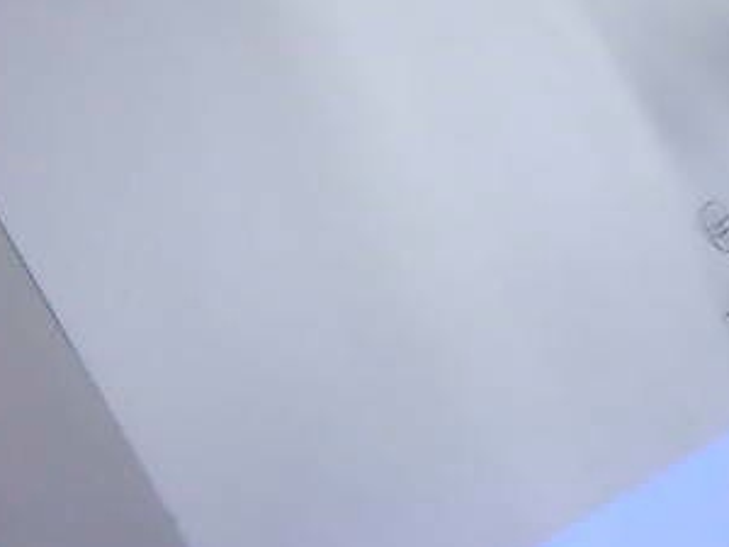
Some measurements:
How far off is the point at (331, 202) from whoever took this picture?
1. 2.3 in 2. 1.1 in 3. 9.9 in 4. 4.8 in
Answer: 3
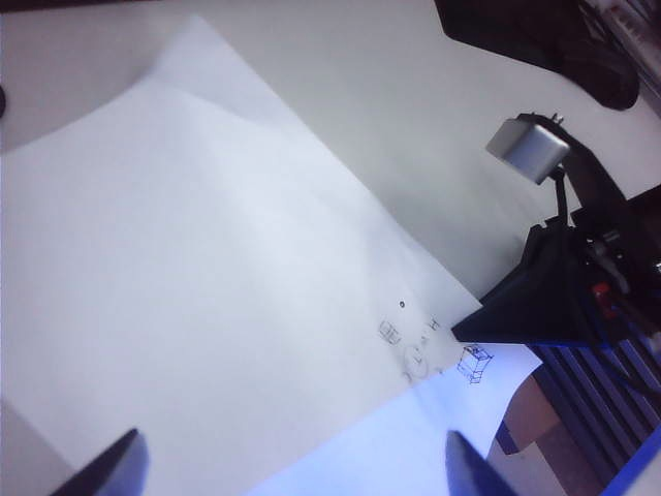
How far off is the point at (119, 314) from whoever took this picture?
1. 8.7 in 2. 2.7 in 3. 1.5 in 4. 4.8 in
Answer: 1
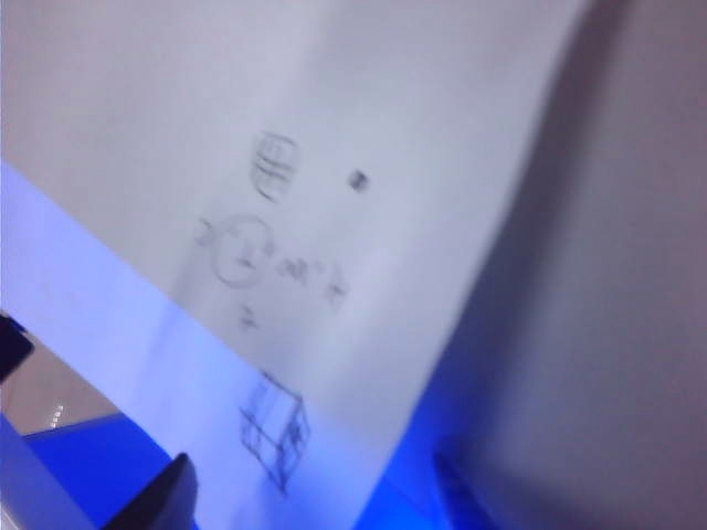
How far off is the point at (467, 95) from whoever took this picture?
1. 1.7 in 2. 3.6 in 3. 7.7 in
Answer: 2
